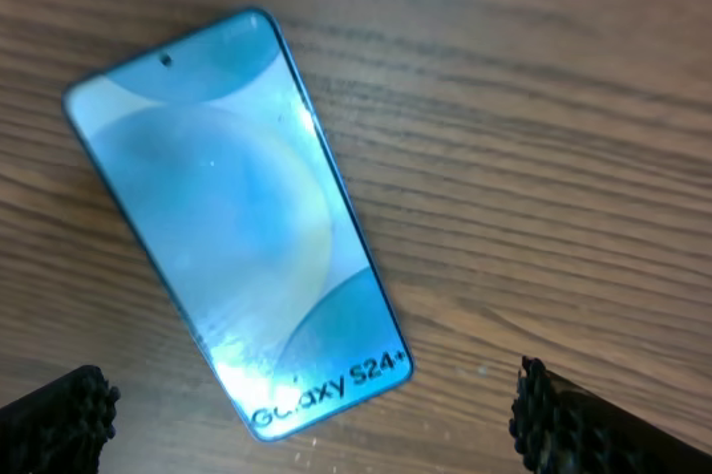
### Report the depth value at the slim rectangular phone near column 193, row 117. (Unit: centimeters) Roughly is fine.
14 cm

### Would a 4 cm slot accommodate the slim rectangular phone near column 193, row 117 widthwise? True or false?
false

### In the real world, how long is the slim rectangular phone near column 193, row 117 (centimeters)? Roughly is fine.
15 cm

